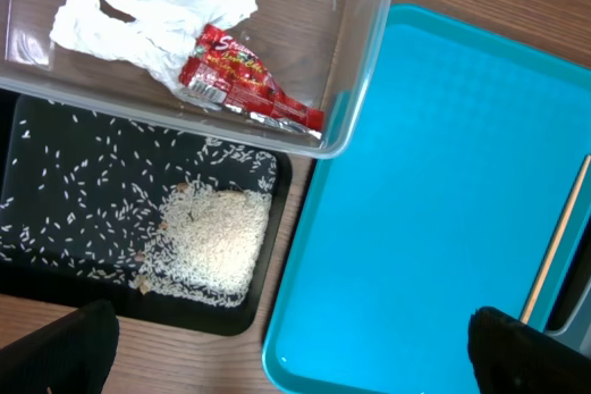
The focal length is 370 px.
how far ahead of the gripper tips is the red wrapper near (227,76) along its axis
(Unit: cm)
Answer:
around 26.5 centimeters
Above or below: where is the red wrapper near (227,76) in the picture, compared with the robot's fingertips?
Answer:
above
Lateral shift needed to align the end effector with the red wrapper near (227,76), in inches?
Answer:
left by 2.3 inches
